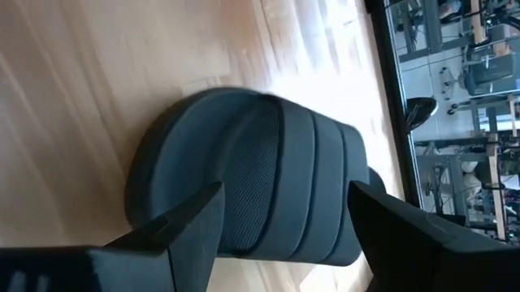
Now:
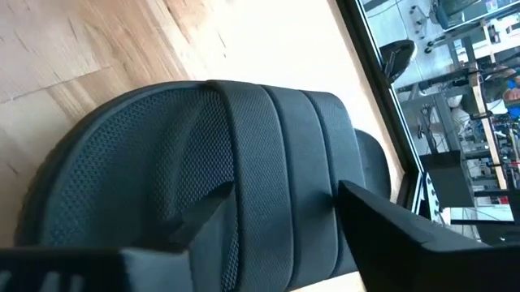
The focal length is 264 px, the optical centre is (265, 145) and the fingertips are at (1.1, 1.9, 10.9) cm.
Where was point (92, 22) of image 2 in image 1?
[232, 45]
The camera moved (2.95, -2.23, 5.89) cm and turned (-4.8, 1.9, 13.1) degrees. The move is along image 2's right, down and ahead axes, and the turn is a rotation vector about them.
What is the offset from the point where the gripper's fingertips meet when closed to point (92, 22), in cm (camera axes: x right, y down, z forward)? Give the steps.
Same point in image 1: (232, 45)
Lens distortion: small
With the camera's turn undone = (232, 45) rotated by (4.8, -1.9, -13.1) degrees = (196, 30)
Disparity in x = 196 - 92 = 104 px
Pixels from centre = 196 - 265 = -69 px
Depth = (focal length * move right - pixels from centre * move ahead) / disparity = (264 * 2.95 - (-69) * 5.89) / 104 = (778.8 - (-406.41)) / 104 = 1185.21 / 104 = 11.4 cm
Right of the camera ~ -7.6 cm
Down from the camera ~ -5.4 cm
Offset = (right, down, depth) - fingertips = (-7.6, -5.4, 11.4) - (1.1, 1.9, 10.9) = (-8.7, -7.3, 0.5) cm
Would closing now pinch that exact spot? no
